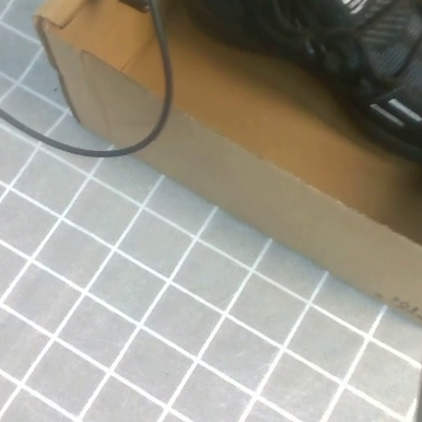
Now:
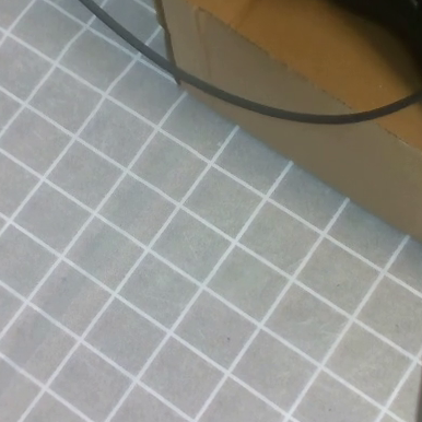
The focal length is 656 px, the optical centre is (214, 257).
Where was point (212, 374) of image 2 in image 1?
[152, 410]
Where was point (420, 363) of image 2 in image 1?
[348, 387]
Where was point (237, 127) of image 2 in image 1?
[164, 173]
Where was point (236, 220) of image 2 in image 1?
[169, 260]
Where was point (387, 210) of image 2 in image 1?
[309, 245]
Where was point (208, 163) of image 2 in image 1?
[140, 206]
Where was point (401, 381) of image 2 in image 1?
[330, 404]
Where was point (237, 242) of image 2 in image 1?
[171, 281]
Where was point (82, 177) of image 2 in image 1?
[18, 225]
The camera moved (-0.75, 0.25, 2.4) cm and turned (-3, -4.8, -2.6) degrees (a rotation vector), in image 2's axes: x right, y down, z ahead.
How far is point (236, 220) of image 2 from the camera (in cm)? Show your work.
In image 1: (169, 260)
Lens distortion: small
Without the rotation = (169, 260) rotated by (3, 4.8, 2.6) degrees = (225, 225)
Shift in x = 225 - 236 = -11 px
Pixels from centre = 225 - 214 = 11 px
Depth = (focal length * move right - pixels from centre * move ahead) / shift = (656 * (-0.75) - 11 * 2.4) / (-11) = (-492 - 26.4) / (-11) = -518.4 / (-11) = 47.1 cm
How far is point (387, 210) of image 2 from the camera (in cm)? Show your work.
In image 1: (309, 245)
Lens distortion: small
Without the rotation = (309, 245) rotated by (3, 4.8, 2.6) degrees = (367, 216)
Shift in x = 367 - 387 = -20 px
Pixels from centre = 367 - 214 = 153 px
Depth = (focal length * move right - pixels from centre * move ahead) / shift = (656 * (-0.75) - 153 * 2.4) / (-20) = (-492 - 367.2) / (-20) = -859.2 / (-20) = 43.0 cm
